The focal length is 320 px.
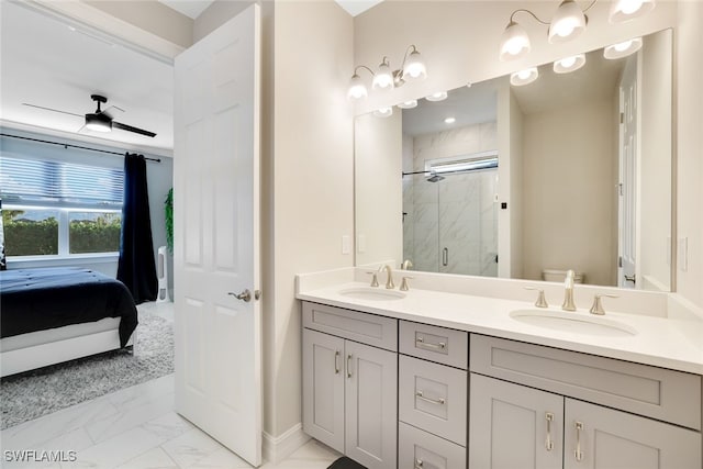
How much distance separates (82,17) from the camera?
1.62 metres

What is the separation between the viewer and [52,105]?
3.56 meters

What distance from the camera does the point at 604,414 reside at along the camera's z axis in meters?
0.97

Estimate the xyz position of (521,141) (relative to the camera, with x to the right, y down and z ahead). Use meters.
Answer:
(0.87, -0.48, 1.64)

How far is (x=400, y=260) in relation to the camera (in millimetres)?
2080

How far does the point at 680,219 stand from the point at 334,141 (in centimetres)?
168

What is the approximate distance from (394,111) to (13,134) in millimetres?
5142

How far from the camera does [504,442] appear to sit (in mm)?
1133

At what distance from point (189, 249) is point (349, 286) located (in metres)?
1.01

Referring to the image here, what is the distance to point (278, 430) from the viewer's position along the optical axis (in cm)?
169

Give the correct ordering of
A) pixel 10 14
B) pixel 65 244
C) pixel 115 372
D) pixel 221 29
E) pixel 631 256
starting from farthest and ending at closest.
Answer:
pixel 65 244 → pixel 115 372 → pixel 10 14 → pixel 221 29 → pixel 631 256

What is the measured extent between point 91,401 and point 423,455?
7.63 feet

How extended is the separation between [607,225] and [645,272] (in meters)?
0.24

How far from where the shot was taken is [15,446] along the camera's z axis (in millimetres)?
1778

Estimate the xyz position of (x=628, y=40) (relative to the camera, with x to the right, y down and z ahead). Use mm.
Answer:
(1173, -822, 1347)

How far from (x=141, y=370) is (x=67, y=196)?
3543 millimetres

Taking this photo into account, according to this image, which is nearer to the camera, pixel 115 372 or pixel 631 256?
pixel 631 256

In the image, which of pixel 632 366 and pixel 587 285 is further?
pixel 587 285

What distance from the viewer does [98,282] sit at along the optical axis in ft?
9.80

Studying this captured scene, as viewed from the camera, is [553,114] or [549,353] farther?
[553,114]

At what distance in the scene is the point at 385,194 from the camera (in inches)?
86.0

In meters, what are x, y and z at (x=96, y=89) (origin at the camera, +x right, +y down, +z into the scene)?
(-2.53, -1.44, 3.16)

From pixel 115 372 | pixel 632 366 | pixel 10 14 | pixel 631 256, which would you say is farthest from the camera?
pixel 115 372
